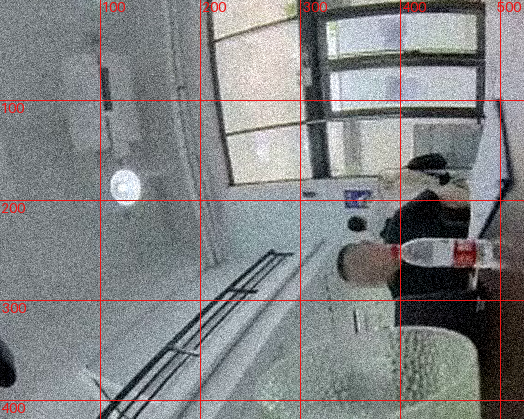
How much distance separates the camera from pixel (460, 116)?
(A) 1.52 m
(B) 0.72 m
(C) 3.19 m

(C) 3.19 m

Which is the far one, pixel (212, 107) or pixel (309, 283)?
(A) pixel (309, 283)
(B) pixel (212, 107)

(B) pixel (212, 107)

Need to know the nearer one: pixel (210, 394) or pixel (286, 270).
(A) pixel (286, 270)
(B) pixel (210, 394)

(B) pixel (210, 394)

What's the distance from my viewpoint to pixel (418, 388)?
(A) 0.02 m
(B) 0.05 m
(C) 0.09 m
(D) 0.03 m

(C) 0.09 m

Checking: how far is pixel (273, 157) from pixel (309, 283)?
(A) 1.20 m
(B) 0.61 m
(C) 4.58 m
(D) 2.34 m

(D) 2.34 m

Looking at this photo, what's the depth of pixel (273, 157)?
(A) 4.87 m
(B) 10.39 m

(A) 4.87 m

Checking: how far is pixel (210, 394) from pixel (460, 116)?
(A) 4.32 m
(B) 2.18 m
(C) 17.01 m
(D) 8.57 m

(A) 4.32 m

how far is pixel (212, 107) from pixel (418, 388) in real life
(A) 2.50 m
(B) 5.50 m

(B) 5.50 m

